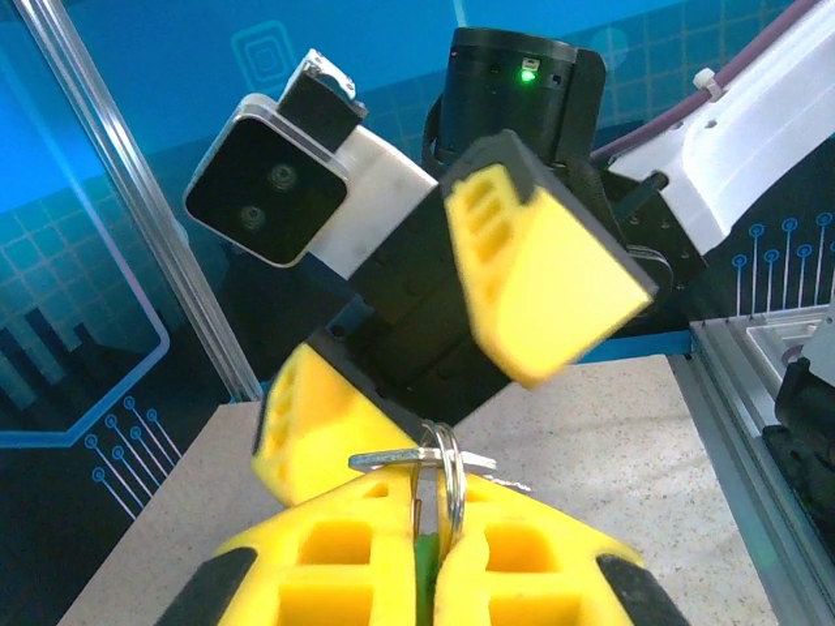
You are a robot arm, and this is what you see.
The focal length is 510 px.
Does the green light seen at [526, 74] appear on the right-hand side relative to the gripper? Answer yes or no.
Yes
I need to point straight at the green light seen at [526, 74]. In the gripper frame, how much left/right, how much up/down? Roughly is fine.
Right 4 centimetres, then up 7 centimetres
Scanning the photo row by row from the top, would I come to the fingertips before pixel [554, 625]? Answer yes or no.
Yes
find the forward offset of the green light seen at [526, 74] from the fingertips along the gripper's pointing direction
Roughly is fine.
Around 16 centimetres
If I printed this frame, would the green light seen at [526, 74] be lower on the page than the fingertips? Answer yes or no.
No
